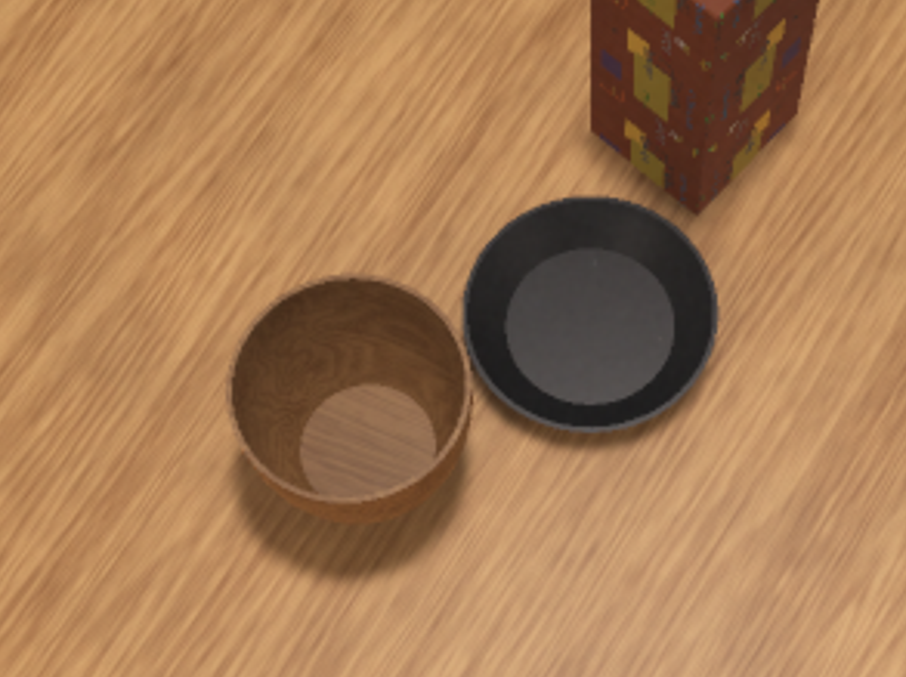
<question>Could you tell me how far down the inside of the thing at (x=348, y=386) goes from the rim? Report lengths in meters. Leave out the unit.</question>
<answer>0.066</answer>
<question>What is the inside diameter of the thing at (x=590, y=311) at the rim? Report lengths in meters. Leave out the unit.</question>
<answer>0.096</answer>
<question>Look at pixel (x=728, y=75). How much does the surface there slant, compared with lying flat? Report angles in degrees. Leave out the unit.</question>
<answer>90</answer>
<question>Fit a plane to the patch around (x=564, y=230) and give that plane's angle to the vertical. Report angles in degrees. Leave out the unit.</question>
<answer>47</answer>
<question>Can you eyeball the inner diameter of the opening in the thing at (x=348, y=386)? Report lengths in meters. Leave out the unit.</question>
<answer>0.084</answer>
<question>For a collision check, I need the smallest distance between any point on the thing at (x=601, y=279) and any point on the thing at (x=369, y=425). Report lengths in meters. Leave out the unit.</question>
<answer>0.014</answer>
